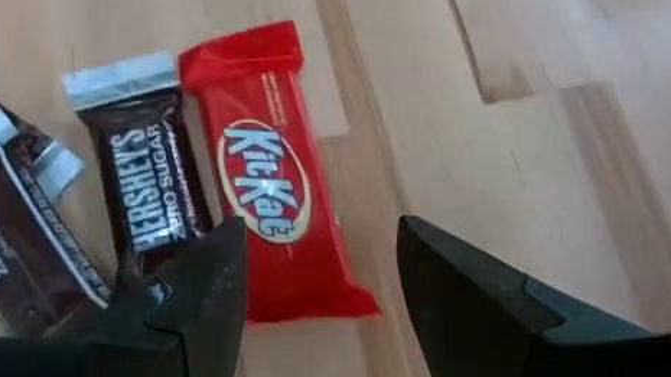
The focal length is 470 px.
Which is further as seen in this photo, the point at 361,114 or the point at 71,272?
the point at 361,114

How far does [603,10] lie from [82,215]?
0.178 m

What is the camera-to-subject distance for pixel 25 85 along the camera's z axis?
0.439 ft

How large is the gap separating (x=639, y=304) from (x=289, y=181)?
0.344 ft

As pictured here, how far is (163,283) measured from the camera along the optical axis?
7.1 cm

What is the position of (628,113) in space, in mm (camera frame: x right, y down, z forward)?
(91, -24, 155)

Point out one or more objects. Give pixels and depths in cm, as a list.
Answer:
- red bar [261, 187]: 12.7 cm
- dark bar [143, 172]: 12.6 cm

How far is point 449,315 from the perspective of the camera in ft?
0.279

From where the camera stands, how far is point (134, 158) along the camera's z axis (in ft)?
0.413

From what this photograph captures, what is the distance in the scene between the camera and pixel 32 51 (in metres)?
0.136

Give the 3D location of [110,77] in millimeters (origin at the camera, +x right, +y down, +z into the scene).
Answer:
(-66, -32, 131)

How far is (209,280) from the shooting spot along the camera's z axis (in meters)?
0.073

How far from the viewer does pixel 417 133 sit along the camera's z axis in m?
0.145

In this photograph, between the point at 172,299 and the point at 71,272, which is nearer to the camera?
the point at 172,299

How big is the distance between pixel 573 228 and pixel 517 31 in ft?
0.213

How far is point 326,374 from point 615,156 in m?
0.108

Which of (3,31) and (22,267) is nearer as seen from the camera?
(22,267)

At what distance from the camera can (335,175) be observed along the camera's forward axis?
5.50 inches
